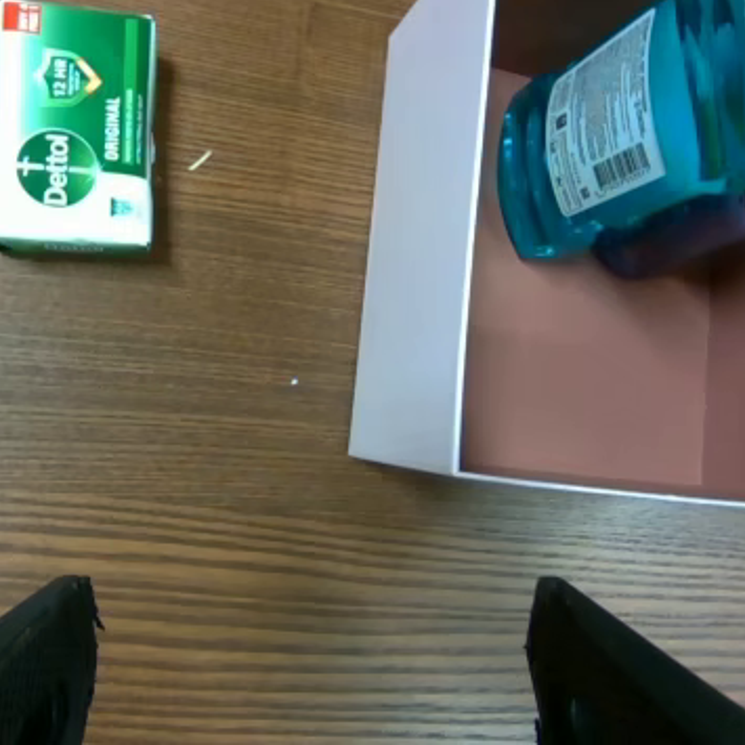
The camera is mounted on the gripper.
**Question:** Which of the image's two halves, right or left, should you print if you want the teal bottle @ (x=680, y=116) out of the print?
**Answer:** left

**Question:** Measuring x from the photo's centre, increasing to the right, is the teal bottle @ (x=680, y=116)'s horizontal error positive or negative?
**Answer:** positive

